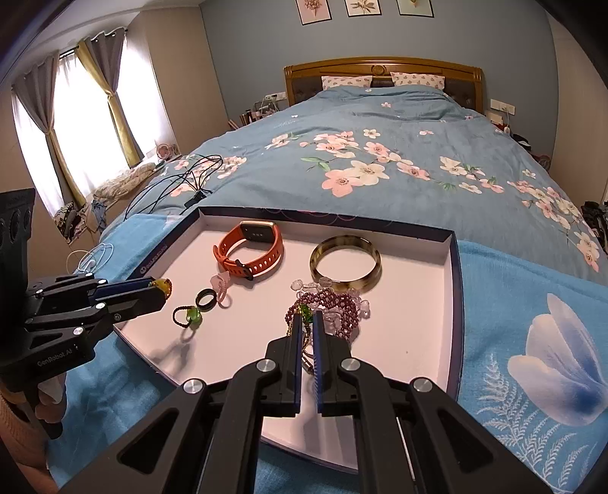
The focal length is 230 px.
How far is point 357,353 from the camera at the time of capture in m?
0.147

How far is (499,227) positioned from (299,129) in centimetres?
72.4

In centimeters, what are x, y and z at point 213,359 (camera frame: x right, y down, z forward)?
(-7.1, 7.4, 16.0)

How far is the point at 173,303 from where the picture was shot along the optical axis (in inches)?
8.17

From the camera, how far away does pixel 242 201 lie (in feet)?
1.514

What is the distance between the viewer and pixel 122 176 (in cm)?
159.2

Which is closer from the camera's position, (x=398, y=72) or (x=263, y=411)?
(x=263, y=411)

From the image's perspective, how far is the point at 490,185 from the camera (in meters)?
0.435

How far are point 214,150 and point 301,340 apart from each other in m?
1.151

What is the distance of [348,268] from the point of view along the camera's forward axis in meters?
0.201

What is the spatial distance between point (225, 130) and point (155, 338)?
9.659 feet

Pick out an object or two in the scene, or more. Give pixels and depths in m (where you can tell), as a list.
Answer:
- light blue flowered blanket (532,323)
- black ring (207,299)
- purple bead bracelet (342,304)
- tray (454,266): 0.156 m

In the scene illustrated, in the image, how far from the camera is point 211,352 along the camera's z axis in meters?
0.164

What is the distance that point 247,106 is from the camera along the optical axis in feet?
7.182

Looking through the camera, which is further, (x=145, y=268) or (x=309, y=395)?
(x=145, y=268)

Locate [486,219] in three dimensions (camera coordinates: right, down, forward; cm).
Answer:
(33.4, -8.2, 32.9)

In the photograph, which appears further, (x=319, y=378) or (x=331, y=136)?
(x=331, y=136)

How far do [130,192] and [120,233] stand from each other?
1819 millimetres
